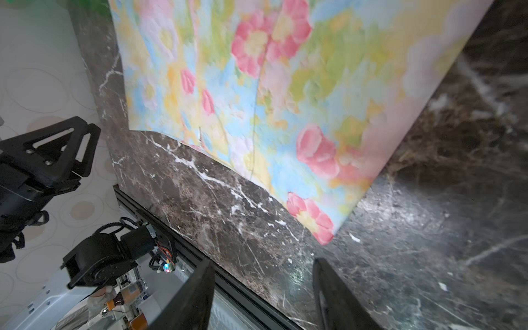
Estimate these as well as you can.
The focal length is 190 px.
[request] My fingers need to get to the black frame rail at (264, 316). Left or right, up or down, forward or back, by how much each, in centimeters?
[reply] right 0.2 centimetres, down 21.4 centimetres, forward 8.2 centimetres
[request] My fingers need to get to the flowered cloth at (294, 87). Left or right, up or down, forward or back, by how much each, in centimeters?
[reply] right 2.4 centimetres, up 7.3 centimetres, forward 8.6 centimetres
